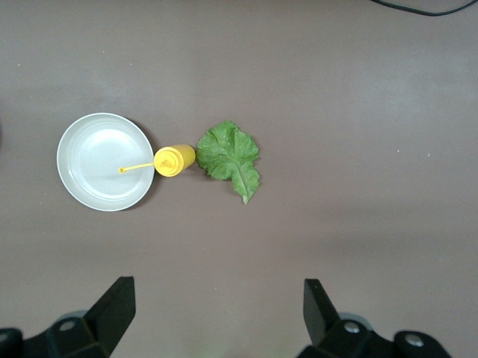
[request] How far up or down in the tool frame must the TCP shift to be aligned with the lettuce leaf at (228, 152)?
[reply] It's 2.6 inches up.
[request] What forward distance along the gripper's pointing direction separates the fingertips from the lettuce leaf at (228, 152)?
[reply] 17.0 inches more.
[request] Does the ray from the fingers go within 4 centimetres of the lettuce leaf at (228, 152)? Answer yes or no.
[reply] No.
